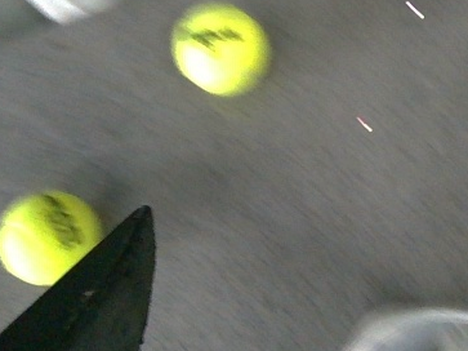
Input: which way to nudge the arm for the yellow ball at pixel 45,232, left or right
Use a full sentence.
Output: Relative to the end effector, the yellow ball at pixel 45,232 falls on the left.
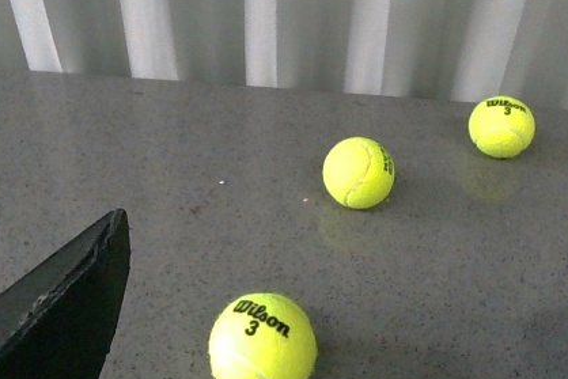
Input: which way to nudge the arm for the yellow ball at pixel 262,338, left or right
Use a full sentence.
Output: Relative to the end effector, the yellow ball at pixel 262,338 falls on the left.
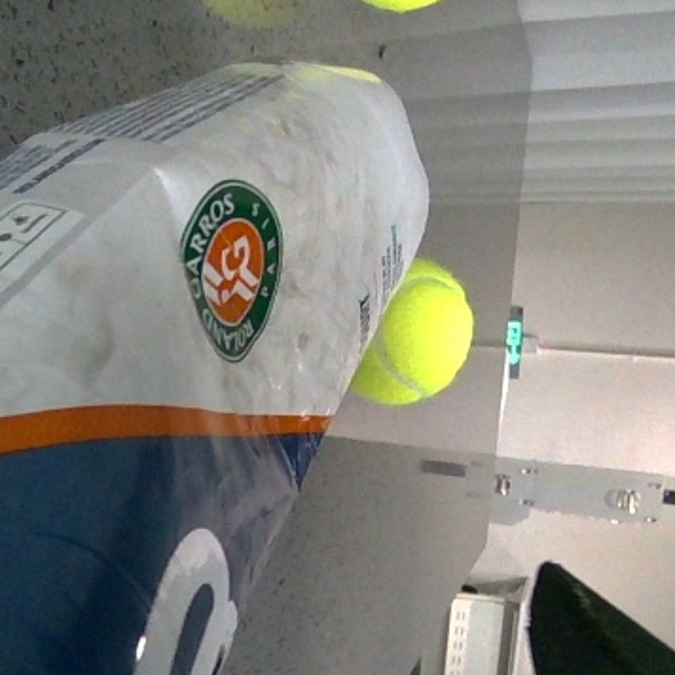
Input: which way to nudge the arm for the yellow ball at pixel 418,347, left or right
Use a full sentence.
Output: Relative to the end effector, the yellow ball at pixel 418,347 falls on the right.
